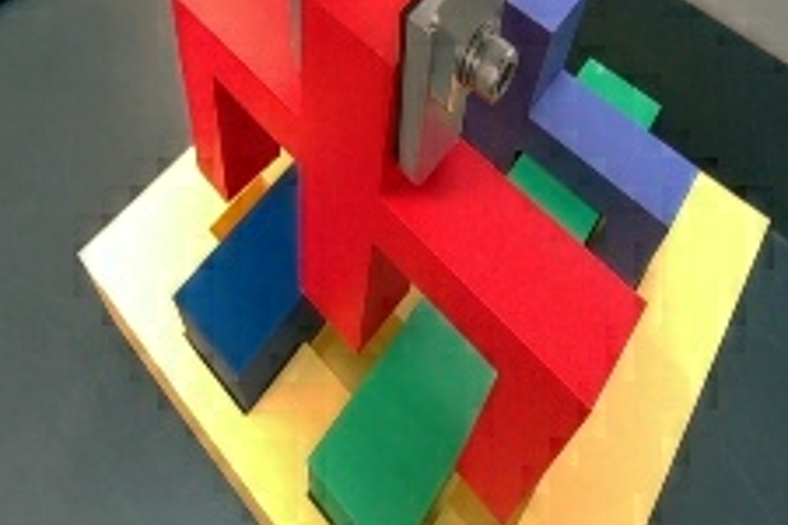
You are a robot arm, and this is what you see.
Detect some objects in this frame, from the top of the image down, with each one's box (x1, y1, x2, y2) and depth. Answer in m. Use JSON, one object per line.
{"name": "green block", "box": [578, 60, 662, 130], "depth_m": 0.256}
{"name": "blue block", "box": [525, 74, 697, 284], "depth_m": 0.222}
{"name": "green block", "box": [508, 154, 599, 242], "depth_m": 0.235}
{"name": "blue block", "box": [175, 168, 322, 410], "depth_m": 0.204}

